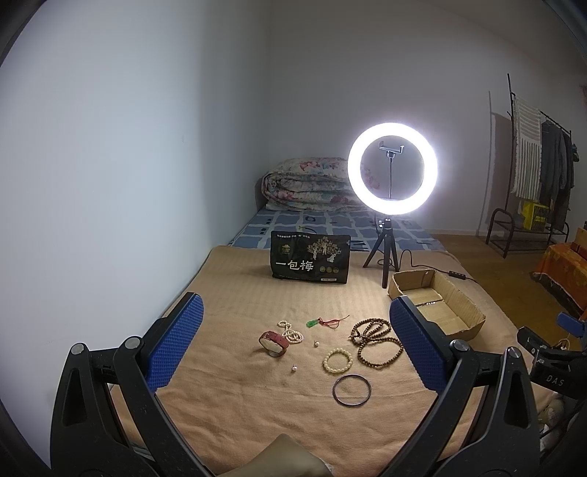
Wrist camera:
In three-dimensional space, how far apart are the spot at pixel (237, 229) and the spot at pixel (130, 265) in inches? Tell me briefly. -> ~28.0 inches
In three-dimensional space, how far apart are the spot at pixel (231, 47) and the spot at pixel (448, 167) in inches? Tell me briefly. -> ~76.1 inches
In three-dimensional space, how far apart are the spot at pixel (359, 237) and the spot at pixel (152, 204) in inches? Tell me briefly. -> ~34.1 inches
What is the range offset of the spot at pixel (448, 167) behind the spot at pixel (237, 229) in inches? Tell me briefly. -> Close to 21.5 inches.
